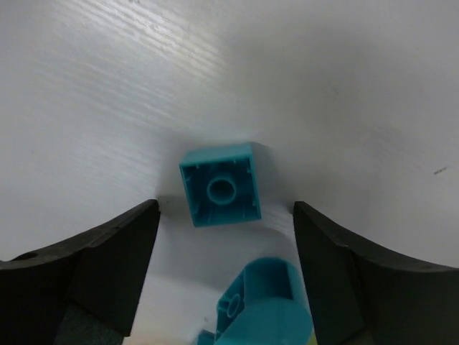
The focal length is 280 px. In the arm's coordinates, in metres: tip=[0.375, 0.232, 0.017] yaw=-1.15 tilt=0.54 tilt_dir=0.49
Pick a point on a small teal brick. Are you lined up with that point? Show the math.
Small teal brick: pixel (219, 184)
Going straight down, the gripper lands at: (224, 206)
Gap right in the image ≈ 0.000 m
Gap up in the image ≈ 0.019 m
Image right, in the arm's axes = (cos(yaw), sin(yaw)) = (cos(-1.15), sin(-1.15)) = (0.408, -0.913)
Image up, in the arm's axes = (-sin(yaw), cos(yaw)) = (0.913, 0.408)
Move = gap right × image right + gap up × image up = 0.000 × (0.408, -0.913) + 0.019 × (0.913, 0.408) = (0.017, 0.008) m
Target = tip + move = (0.375, 0.232) + (0.017, 0.008) = (0.392, 0.240) m
Length of the move = √(0.017² + 0.008²) = 0.019 m
Lined up (within 0.02 m)? 0.019 < 0.02, so yes
